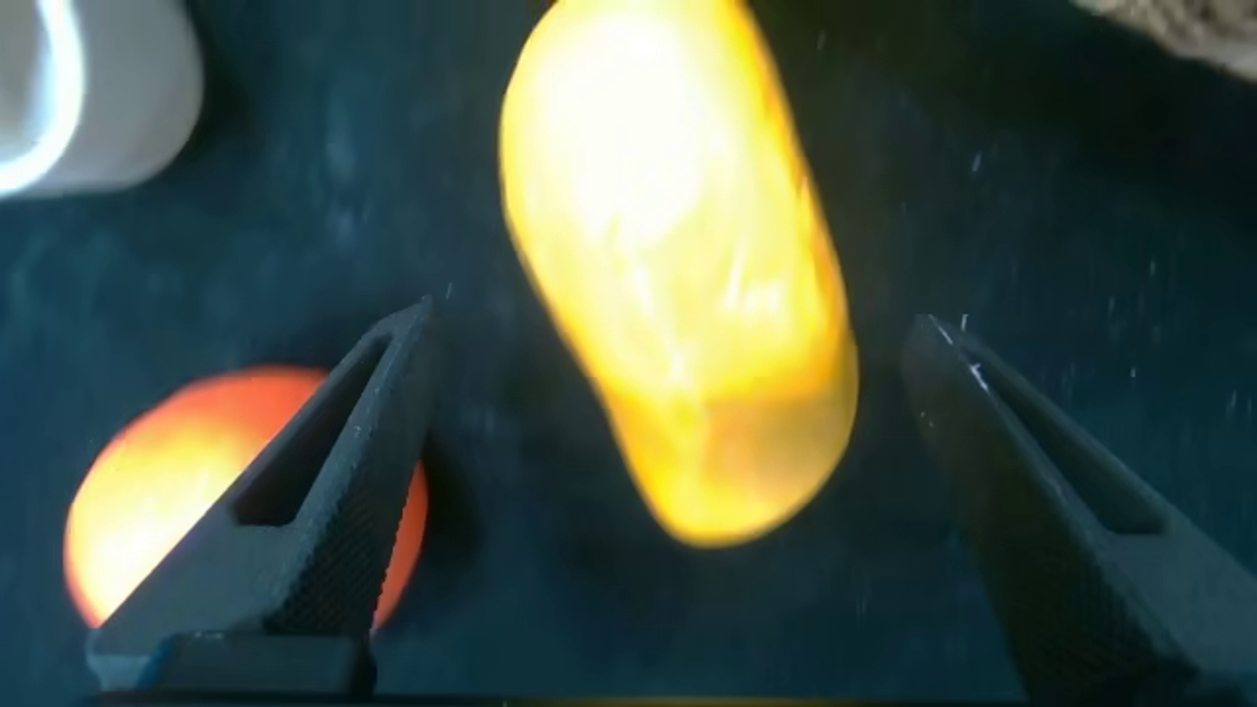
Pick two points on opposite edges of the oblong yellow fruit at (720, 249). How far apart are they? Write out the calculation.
Physical size ≈ 5.4 cm
Edge pixels: (546, 304), (822, 218)
Apparent size = √((822 − 546)² + (304 − 218)²) = 289 px
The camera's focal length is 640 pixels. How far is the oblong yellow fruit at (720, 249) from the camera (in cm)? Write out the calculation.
Depth = focal length × physical size / apparent size = 640 × 5.4 / 289 = 12.0 cm
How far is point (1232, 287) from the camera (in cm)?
15.4
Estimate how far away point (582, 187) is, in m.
0.111
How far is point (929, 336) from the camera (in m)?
0.117
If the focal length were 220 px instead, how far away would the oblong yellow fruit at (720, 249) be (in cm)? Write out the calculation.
Depth = focal length × physical size / apparent size = 220 × 5.4 / 289 = 4.1 cm
